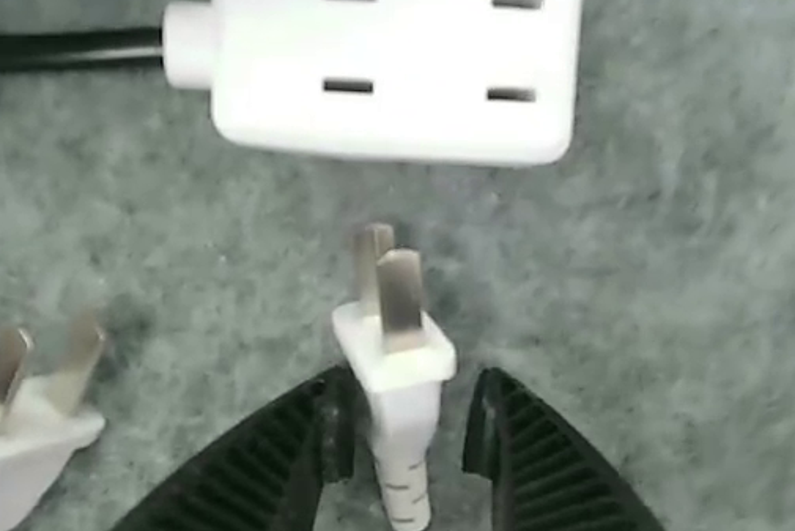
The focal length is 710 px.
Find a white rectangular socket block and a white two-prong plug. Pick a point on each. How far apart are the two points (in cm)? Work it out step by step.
White rectangular socket block: at (432, 51), depth ≈ 9.5 cm
White two-prong plug: at (397, 350), depth ≈ 10.3 cm
Difference in the image plane ≈ 4.1 cm
Depth difference = 10.3 − 9.5 = 0.8 cm
Total distance = √(difference in the image plane² + depth difference²) = √(4.1² + 0.8²) = 4.2 cm
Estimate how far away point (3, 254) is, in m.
0.110
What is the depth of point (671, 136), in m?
0.122
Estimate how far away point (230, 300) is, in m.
0.117
